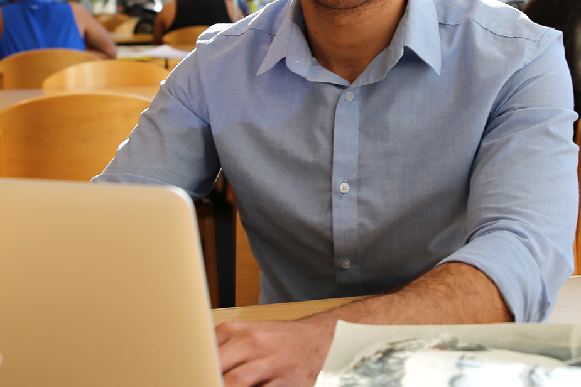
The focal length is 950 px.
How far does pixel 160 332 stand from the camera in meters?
0.56

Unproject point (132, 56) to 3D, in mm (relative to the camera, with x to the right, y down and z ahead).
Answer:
(-803, -697, 4825)

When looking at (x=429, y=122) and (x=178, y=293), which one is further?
(x=429, y=122)

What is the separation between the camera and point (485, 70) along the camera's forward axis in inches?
45.4

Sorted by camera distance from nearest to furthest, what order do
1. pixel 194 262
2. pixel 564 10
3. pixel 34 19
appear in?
pixel 194 262 → pixel 564 10 → pixel 34 19

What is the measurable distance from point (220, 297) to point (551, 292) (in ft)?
4.92

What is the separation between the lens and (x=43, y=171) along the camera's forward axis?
91.5 inches

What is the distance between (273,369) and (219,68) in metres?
0.62

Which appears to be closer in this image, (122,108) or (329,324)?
(329,324)

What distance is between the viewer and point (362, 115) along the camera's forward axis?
3.91 feet

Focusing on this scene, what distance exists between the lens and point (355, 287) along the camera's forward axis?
123cm

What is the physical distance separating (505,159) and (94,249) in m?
0.62

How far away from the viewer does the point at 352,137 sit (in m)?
1.18

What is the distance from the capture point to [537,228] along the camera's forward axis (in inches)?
38.8

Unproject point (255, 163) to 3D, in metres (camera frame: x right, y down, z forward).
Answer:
(-0.05, -0.04, 1.24)

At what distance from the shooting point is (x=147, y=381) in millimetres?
584

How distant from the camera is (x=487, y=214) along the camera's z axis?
1011 mm

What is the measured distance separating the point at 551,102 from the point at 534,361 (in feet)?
1.88

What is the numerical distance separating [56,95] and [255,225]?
1151 millimetres

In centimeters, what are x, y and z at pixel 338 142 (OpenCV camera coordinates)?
(6, -6, 118)

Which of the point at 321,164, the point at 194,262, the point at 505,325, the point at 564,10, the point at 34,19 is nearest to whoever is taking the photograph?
the point at 194,262

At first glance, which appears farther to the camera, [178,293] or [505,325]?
[505,325]

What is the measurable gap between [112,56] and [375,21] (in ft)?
13.0
